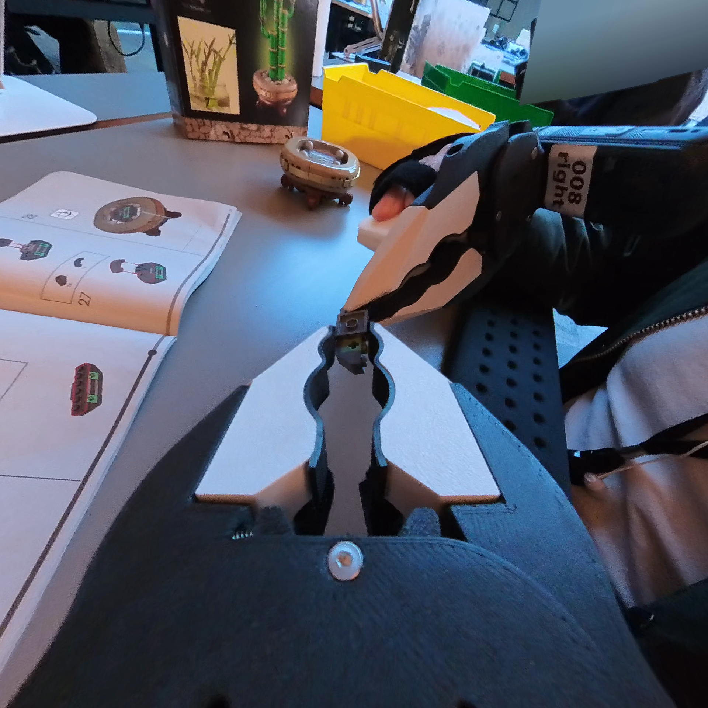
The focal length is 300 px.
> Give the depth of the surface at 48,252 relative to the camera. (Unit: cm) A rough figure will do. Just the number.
21
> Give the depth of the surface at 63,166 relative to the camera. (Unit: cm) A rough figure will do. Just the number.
31
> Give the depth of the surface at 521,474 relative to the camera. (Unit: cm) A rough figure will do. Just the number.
7
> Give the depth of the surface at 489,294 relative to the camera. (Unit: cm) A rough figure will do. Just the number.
31
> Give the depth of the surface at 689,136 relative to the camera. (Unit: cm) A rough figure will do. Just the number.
13
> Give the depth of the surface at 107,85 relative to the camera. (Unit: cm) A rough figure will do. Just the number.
47
